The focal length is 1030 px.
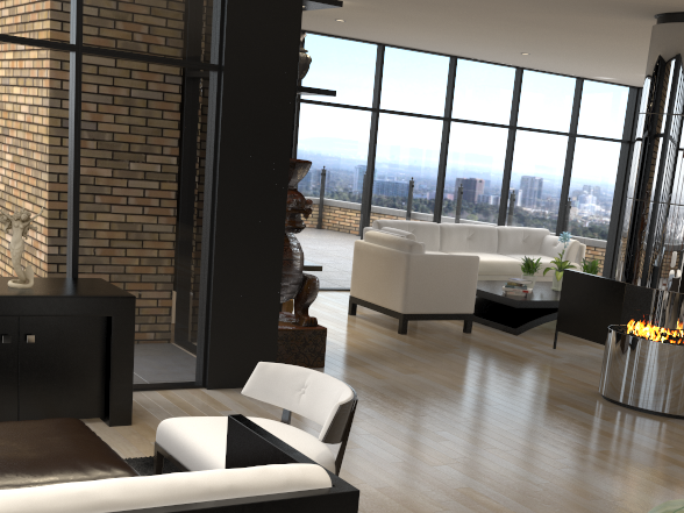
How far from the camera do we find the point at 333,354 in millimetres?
8315

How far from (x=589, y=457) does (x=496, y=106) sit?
738cm

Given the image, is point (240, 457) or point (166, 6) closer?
point (240, 457)

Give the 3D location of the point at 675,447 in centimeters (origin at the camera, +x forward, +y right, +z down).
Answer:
(633, 213, 120)

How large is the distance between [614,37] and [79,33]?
4627mm

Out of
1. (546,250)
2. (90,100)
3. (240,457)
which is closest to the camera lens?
(240,457)

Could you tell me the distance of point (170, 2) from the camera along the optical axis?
6493 millimetres

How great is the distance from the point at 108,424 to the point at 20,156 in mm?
1619

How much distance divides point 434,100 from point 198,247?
19.9 ft

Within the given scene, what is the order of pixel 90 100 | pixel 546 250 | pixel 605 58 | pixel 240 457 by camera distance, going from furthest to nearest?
pixel 546 250, pixel 605 58, pixel 90 100, pixel 240 457

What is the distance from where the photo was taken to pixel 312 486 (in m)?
2.80

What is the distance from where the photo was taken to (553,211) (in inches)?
526

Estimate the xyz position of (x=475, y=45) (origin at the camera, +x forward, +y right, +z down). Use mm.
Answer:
(10856, 1374, -2129)

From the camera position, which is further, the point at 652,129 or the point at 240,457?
the point at 652,129

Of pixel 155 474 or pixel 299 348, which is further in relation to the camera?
pixel 299 348

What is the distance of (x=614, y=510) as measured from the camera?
5.03m

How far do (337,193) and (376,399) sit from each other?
5129 mm

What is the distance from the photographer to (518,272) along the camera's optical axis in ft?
39.3

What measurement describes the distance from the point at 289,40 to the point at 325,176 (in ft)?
16.1

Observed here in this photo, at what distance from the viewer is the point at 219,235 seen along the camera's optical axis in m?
6.72

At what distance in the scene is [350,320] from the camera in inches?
393

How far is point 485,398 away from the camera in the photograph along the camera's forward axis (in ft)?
23.7

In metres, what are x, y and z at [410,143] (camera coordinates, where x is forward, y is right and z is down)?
(12.16, 0.80, -1.29)
